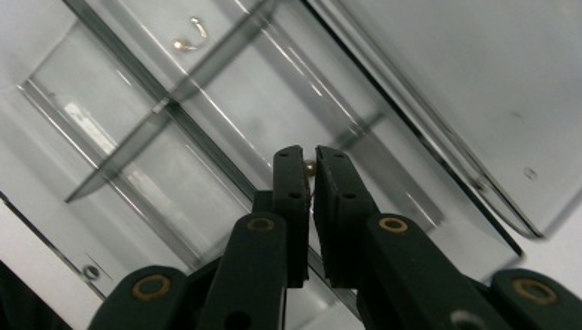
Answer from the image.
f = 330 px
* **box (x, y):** x=151, y=96
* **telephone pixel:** not found
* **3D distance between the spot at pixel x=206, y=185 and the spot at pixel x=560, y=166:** 15.6 centimeters
